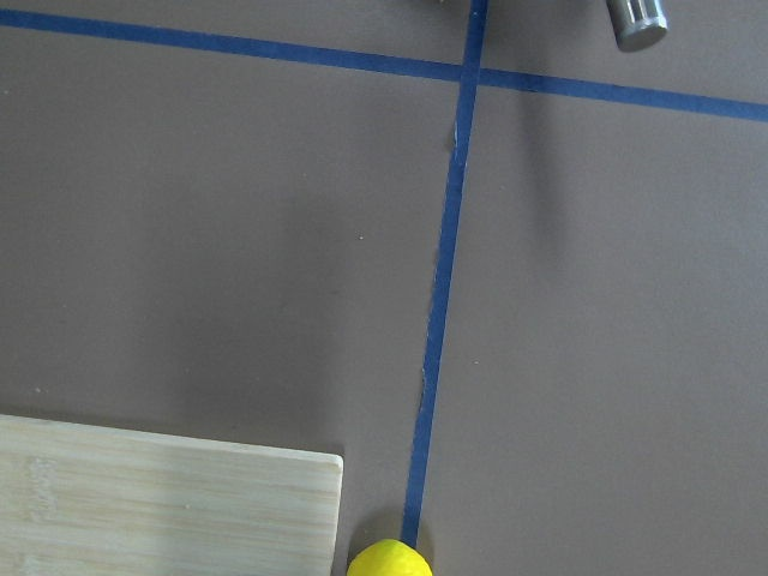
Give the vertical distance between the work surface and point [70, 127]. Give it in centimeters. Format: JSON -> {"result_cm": 0.0}
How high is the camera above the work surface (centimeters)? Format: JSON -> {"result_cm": 33.4}
